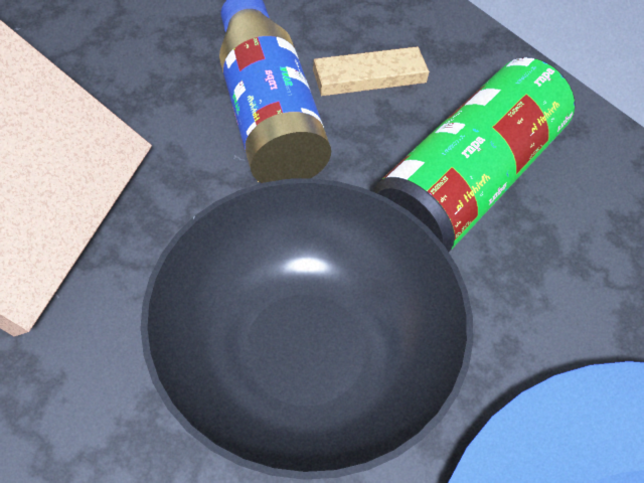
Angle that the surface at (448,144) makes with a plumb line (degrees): 73
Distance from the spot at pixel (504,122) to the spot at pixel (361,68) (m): 0.115
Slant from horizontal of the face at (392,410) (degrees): 44
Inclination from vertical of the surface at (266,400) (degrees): 84
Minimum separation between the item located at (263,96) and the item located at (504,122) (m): 0.036
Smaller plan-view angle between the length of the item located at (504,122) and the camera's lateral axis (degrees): 49
